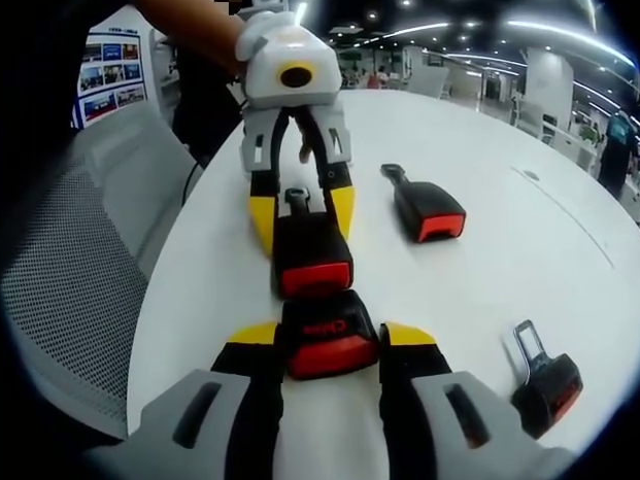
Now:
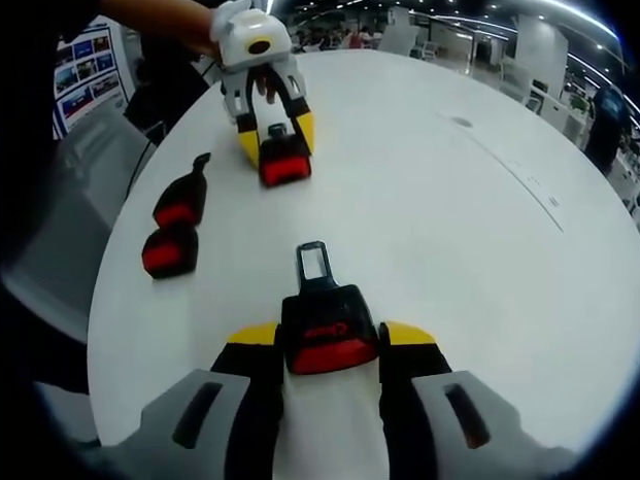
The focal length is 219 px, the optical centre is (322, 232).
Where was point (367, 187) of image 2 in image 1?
[508, 250]
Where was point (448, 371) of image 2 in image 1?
on the gripper
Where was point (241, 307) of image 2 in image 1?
hidden
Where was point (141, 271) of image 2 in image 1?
hidden
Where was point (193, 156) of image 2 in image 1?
hidden
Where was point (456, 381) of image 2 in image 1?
on the gripper
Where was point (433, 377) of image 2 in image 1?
on the gripper
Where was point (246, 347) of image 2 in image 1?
on the gripper
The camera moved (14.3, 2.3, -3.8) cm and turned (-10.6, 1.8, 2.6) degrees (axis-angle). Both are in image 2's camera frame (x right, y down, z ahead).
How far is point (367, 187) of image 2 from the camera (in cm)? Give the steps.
In image 1: (508, 250)
Lens distortion: too large to triangulate
Depth by eye ≈ 20.7 cm
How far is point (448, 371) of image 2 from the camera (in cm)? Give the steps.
In image 1: it moves with the camera, so can't triangulate
Depth by eye ≈ 5.8 cm
